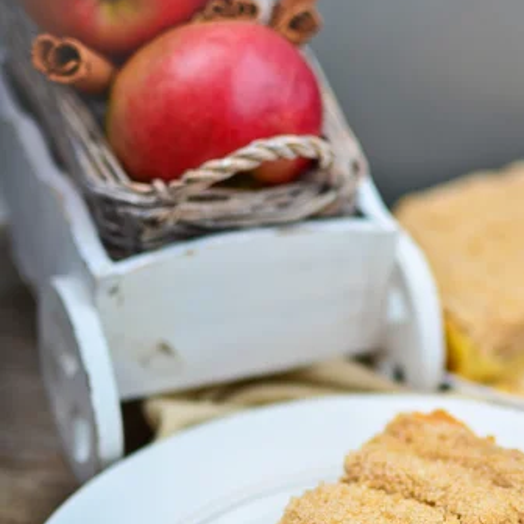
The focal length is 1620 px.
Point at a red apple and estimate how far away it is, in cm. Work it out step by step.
Location: (211, 99)
Edges: (108, 119), (315, 78)
Apparent size = √((315 − 108)² + (119 − 78)²) = 211 px
Real size ≈ 7.6 cm
Depth = focal length × real size ÷ apparent size = 1620 × 7.6 ÷ 211 = 58.4 cm
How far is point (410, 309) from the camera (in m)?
0.626
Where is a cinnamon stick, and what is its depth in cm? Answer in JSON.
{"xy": [298, 3], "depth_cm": 61.7}
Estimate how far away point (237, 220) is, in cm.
58.6
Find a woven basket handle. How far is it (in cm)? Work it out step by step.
Location: (251, 161)
Edges: (155, 186), (328, 142)
Apparent size = √((328 − 155)² + (186 − 142)²) = 179 px
Real size ≈ 6.2 cm
Depth = focal length × real size ÷ apparent size = 1620 × 6.2 ÷ 179 = 56.1 cm
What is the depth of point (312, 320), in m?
0.625
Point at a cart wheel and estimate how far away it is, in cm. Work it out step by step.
Location: (78, 378)
Edges: (58, 278), (99, 471)
Apparent size = √((99 − 58)² + (471 − 278)²) = 197 px
Real size ≈ 7.1 cm
Depth = focal length × real size ÷ apparent size = 1620 × 7.1 ÷ 197 = 58.4 cm
